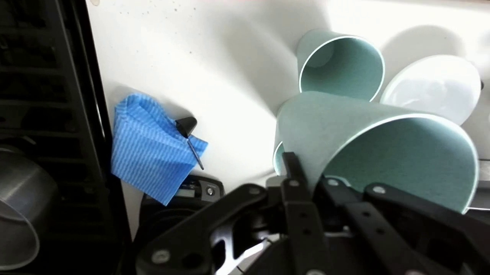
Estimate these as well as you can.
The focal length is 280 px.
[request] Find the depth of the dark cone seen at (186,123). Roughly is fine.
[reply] About 440 mm.
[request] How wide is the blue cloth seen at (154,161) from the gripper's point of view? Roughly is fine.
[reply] About 147 mm.
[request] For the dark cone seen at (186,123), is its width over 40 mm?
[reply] No.
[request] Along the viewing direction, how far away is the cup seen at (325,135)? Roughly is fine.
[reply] About 153 mm.
